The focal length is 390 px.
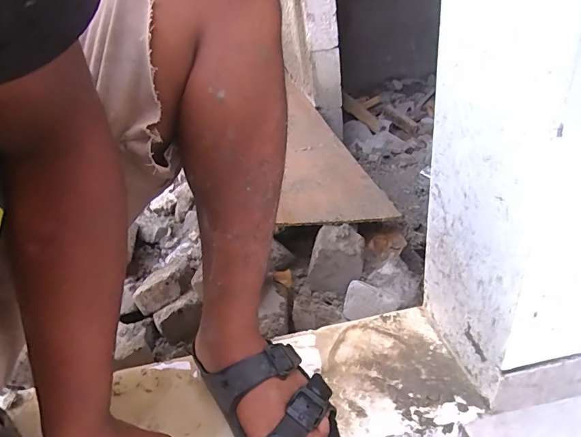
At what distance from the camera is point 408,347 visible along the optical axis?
1.589 feet

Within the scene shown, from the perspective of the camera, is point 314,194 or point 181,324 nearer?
point 181,324

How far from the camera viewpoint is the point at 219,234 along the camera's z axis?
1.302ft

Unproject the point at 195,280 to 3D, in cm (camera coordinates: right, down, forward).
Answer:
(-14.8, 9.6, 61.0)

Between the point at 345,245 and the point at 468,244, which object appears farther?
the point at 345,245

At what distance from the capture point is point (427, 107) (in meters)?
2.23

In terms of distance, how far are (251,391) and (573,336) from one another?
0.995 ft

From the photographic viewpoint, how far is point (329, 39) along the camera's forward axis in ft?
4.45

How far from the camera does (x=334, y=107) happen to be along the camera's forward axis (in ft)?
4.95

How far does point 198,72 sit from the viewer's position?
1.068 feet

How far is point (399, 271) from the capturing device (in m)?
0.60

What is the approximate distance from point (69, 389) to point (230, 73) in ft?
0.86

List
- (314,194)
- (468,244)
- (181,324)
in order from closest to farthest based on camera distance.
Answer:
(468,244), (181,324), (314,194)

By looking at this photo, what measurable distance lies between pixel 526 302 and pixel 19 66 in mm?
378

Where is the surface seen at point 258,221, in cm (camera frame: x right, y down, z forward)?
(-3.2, 0.3, 39.5)

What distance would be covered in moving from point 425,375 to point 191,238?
0.53 m

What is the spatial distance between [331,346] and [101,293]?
0.31 m

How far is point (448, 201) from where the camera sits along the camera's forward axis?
40.2 centimetres

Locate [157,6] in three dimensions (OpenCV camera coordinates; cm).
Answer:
(-10.4, -16.5, 30.6)

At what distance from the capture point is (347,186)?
83.6cm

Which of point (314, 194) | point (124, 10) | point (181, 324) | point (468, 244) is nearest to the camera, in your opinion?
point (124, 10)

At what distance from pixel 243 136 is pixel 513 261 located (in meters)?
0.25

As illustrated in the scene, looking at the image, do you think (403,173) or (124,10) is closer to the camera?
(124,10)
